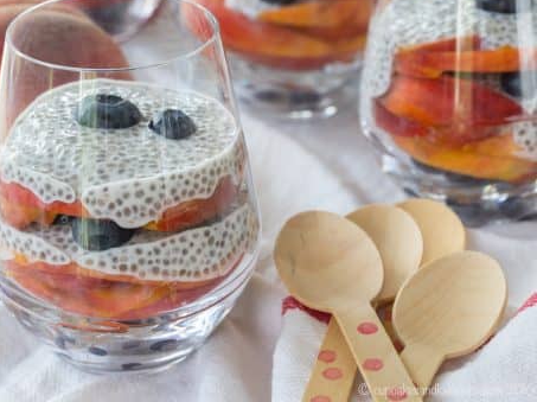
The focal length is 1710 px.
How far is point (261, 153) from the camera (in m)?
0.64
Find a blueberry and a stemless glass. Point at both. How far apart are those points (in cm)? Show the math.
Blueberry: at (107, 112), depth ≈ 47.9 cm
Stemless glass: at (116, 183), depth ≈ 47.0 cm
Difference across the image ≈ 2.0 cm
Depth difference = 47.9 − 47.0 = 0.9 cm
Straight-line distance = √(difference across the image² + depth difference²) = √(2.0² + 0.9²) = 2.2 cm
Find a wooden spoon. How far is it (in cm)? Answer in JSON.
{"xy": [448, 311], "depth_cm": 51.0}
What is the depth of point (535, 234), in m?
0.57
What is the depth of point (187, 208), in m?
0.48
